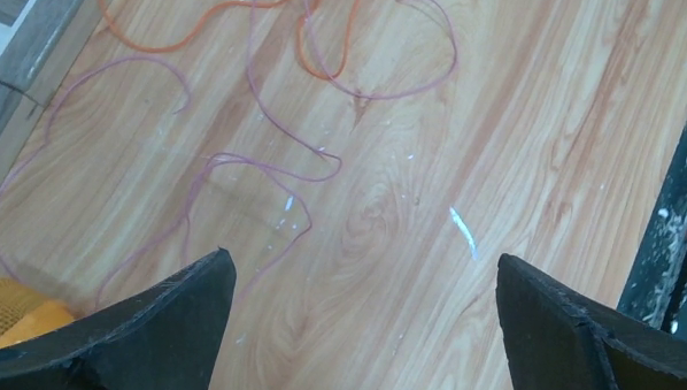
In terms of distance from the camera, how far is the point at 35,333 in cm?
22.4

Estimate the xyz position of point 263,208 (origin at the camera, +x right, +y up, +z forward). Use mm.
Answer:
(-45, -8, 288)

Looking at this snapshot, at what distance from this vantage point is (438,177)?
0.303m

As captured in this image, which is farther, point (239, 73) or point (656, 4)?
point (656, 4)

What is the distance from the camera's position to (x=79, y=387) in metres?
0.070

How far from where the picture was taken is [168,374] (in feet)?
0.331

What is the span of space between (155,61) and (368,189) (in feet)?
0.474

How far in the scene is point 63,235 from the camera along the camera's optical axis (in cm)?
27.3

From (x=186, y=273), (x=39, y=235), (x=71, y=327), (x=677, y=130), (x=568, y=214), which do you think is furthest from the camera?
(x=677, y=130)

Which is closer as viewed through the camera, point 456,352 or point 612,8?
point 456,352

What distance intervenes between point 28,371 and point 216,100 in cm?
24.6

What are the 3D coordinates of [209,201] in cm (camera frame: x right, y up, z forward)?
(-7.5, -0.4, 28.5)

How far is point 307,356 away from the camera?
0.907 ft

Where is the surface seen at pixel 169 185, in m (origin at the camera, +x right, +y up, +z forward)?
(-0.097, 0.005, 0.284)

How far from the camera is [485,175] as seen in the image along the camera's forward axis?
0.307m

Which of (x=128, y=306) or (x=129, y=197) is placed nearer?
(x=128, y=306)

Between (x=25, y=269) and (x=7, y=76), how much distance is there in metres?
0.100

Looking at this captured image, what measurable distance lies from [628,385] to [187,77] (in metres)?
0.278

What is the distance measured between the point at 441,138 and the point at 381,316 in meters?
0.115

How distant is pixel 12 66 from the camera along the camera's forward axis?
0.850 feet

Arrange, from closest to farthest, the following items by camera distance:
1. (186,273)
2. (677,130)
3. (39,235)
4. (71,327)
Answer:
(71,327) < (186,273) < (39,235) < (677,130)

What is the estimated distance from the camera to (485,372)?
28.6 cm

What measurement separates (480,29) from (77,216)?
26.9cm
